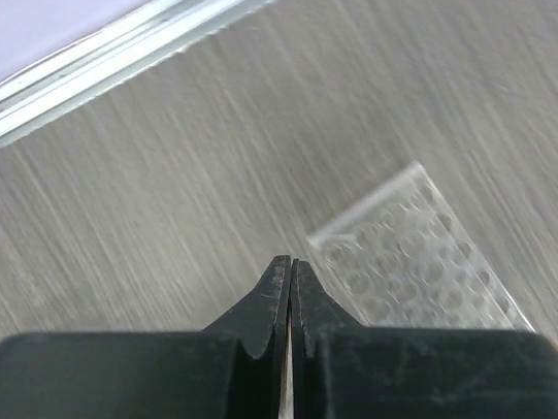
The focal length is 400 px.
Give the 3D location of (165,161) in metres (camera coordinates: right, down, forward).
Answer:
(-0.071, -0.030, 0.258)

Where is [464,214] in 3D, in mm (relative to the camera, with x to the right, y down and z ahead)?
(118, 3, 251)

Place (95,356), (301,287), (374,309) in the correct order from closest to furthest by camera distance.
(95,356) → (301,287) → (374,309)

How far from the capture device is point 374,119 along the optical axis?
10.08 inches

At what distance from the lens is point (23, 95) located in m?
0.27

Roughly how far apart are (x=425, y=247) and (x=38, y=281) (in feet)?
0.80

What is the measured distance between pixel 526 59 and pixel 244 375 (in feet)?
0.96

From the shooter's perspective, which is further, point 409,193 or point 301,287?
point 409,193

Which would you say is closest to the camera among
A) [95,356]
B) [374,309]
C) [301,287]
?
[95,356]

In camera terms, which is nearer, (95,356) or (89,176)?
(95,356)

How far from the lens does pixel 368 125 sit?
25.6 centimetres

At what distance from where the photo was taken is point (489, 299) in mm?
247

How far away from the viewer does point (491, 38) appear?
0.844 ft

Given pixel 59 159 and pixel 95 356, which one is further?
pixel 59 159

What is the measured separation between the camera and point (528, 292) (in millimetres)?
247

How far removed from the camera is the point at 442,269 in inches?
9.81

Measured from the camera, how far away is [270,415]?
6.1 centimetres

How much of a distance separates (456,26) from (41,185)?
0.28 m

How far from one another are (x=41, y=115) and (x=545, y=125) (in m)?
0.32

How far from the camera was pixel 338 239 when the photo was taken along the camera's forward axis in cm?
25.2

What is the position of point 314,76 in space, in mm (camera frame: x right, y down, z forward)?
(23, -84, 259)

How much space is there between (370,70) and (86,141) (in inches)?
7.34

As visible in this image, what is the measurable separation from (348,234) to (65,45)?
8.59 inches
